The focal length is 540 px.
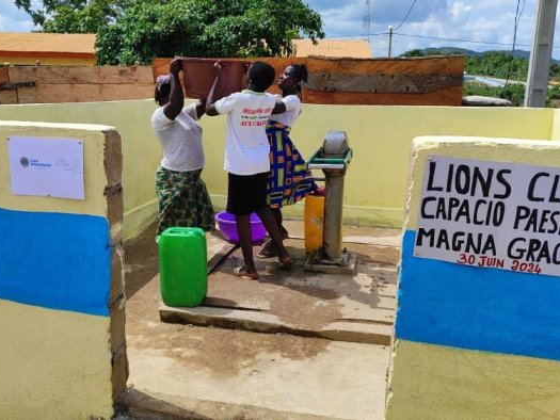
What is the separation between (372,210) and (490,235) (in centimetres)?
438

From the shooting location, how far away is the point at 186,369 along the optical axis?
3429 mm

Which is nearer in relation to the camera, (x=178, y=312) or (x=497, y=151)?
(x=497, y=151)

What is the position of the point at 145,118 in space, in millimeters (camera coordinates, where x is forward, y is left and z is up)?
(6228, 1555, 1055)

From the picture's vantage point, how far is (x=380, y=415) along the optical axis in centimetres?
298

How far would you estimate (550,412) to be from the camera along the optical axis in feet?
7.74

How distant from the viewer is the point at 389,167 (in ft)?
21.1

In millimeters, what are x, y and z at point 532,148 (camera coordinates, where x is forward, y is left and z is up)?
(2131, -967, 235)

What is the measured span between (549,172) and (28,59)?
19.5 m

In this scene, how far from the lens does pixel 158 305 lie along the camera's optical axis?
4.29m

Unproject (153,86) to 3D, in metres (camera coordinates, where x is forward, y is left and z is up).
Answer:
(8.37, 1.97, 1.91)

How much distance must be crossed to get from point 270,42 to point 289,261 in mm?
7782

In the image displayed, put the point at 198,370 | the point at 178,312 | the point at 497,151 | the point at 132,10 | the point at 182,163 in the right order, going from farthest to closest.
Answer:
1. the point at 132,10
2. the point at 182,163
3. the point at 178,312
4. the point at 198,370
5. the point at 497,151

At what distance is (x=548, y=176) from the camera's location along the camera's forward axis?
2.15m

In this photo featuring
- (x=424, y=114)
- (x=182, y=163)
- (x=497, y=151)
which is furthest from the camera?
(x=424, y=114)

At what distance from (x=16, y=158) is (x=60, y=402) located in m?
1.23

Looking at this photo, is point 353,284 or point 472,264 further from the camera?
point 353,284

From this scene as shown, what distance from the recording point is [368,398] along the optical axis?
3142mm

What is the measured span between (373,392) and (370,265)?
2129mm

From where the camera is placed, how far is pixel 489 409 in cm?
239

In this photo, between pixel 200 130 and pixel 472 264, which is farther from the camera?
pixel 200 130

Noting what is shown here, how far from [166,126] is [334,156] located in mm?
1520

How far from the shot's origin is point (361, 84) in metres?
6.94
